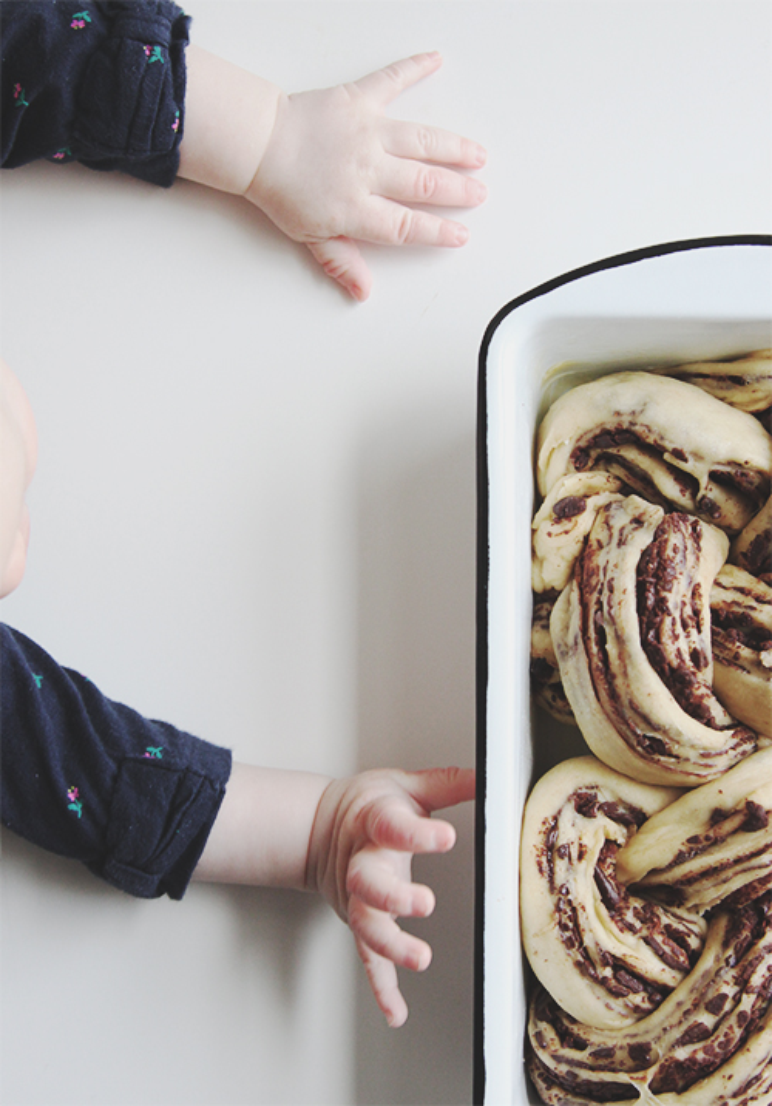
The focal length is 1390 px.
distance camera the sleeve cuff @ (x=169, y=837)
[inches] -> Roughly 21 inches.
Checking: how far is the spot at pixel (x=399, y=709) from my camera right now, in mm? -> 546 millimeters from the camera.
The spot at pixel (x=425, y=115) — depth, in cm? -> It's 58 centimeters away.
